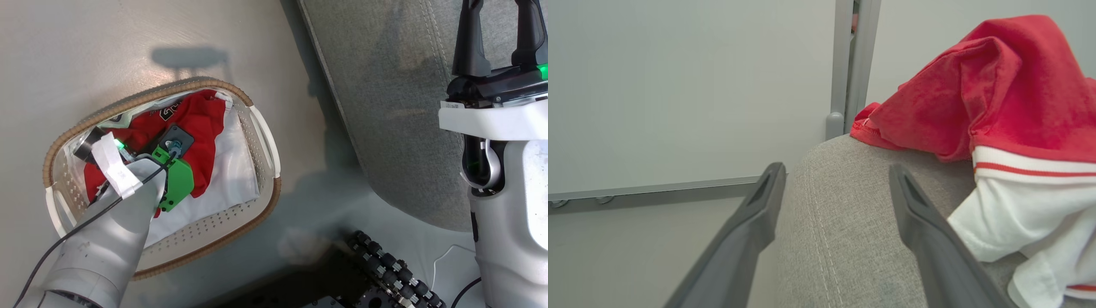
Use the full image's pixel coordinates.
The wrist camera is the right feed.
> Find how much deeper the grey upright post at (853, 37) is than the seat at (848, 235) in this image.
334 mm
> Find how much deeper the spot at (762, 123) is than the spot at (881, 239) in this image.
402 mm
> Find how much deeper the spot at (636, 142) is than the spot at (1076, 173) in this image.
438 mm
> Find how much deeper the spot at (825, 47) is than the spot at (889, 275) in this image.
360 mm
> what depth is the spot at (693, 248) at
562 mm
